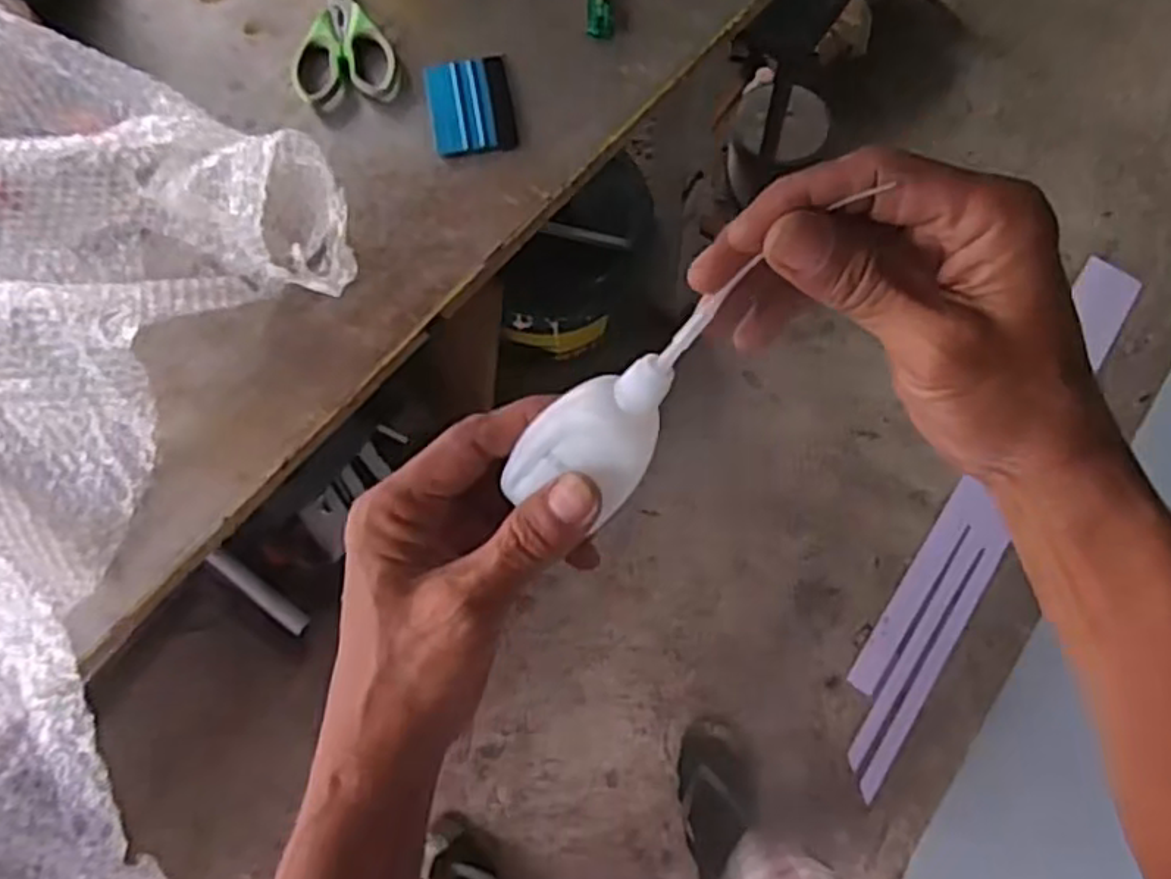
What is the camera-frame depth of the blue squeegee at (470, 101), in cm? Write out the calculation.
Edge pixels: (463, 60), (478, 155)
Real span across the line of sight ≈ 8.7 cm
Span in the image = √((478 - 463)² + (155 - 60)²) = 96 px
Focal length ≈ 870 px
Depth = focal length × real span / span in the image = 870 × 8.7 / 96 = 78.8 cm
